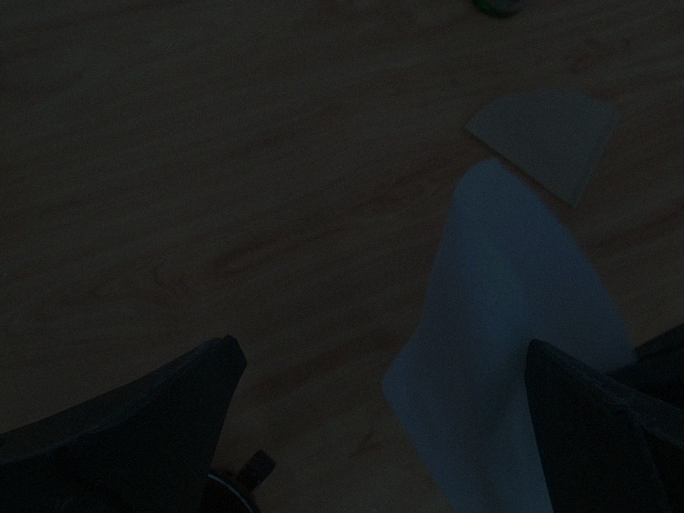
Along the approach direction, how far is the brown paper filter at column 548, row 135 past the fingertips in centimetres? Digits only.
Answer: 31.0
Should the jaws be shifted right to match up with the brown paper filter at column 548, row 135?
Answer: yep
